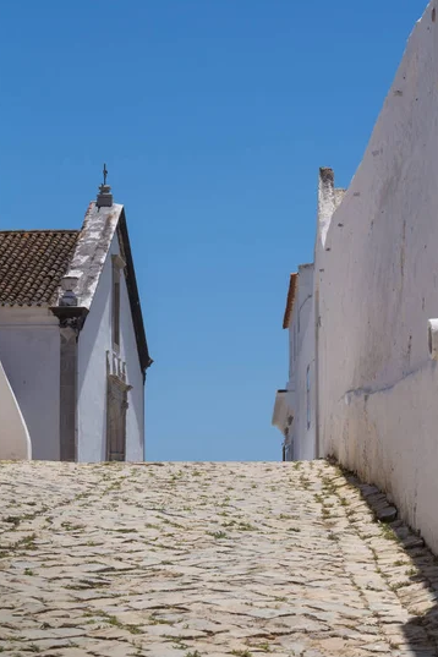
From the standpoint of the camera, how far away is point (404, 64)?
33.1 ft

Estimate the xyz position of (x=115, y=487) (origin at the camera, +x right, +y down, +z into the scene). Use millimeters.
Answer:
(-1062, 1634, 12395)

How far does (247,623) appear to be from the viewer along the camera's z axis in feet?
20.2

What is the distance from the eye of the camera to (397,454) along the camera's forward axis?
9.59 meters

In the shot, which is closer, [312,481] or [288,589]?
[288,589]

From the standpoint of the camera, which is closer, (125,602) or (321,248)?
(125,602)

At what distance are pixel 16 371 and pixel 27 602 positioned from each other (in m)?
17.6

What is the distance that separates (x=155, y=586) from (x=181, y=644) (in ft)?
4.65

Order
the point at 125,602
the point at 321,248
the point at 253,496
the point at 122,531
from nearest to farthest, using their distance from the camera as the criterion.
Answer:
the point at 125,602
the point at 122,531
the point at 253,496
the point at 321,248

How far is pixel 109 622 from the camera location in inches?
246

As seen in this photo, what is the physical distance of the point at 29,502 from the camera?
1118 cm

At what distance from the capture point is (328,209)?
18.7 meters

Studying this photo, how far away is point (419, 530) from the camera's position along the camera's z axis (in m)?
8.48

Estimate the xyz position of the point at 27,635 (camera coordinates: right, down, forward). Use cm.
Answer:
(-95, 152, 596)

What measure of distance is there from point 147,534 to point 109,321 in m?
18.3

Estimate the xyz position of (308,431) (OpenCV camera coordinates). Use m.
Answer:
(1.59, 1.82, 21.39)

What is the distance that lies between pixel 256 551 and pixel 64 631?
2596mm

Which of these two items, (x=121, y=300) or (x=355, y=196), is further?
(x=121, y=300)

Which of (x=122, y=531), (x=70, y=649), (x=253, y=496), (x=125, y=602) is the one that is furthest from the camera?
(x=253, y=496)

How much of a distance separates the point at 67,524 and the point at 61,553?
140 centimetres

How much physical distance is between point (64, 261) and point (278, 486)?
46.5ft

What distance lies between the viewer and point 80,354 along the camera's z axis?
2416 cm

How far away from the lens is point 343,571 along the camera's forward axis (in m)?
7.64
